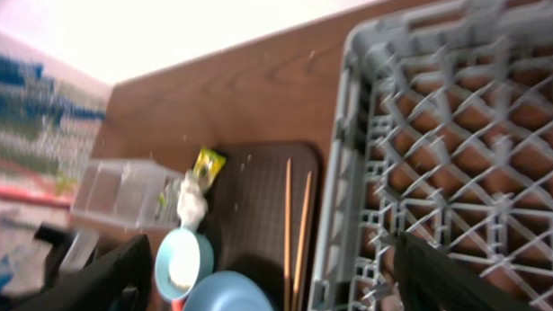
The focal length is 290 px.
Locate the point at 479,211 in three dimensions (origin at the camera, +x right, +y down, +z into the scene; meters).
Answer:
(0.224, 0.062, 0.320)

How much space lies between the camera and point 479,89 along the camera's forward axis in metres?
0.352

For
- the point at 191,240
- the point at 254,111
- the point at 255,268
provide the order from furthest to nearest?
the point at 254,111
the point at 191,240
the point at 255,268

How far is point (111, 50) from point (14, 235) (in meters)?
0.606

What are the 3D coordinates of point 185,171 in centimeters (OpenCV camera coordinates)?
(-20.1, 3.5, 64.5)

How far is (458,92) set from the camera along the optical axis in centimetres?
36.7

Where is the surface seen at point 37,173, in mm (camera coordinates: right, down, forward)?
(-723, 53, 871)

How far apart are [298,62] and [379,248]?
35.4 centimetres

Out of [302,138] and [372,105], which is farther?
[302,138]

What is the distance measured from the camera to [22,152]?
0.840 m

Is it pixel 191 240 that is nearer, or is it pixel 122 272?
pixel 122 272

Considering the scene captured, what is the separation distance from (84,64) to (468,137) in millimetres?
1025

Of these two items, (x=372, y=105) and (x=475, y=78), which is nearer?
(x=475, y=78)

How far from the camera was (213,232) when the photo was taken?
0.542m

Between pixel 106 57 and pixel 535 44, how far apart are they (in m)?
0.941

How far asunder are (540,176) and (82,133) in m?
1.133

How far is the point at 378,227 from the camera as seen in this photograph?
375mm

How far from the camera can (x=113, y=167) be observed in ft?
2.442

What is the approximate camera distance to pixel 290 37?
578 mm

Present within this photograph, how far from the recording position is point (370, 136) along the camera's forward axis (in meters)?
0.413

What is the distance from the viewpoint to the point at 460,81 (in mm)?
371

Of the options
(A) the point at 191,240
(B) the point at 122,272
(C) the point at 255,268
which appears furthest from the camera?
(A) the point at 191,240

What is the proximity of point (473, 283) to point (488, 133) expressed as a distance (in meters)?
0.349
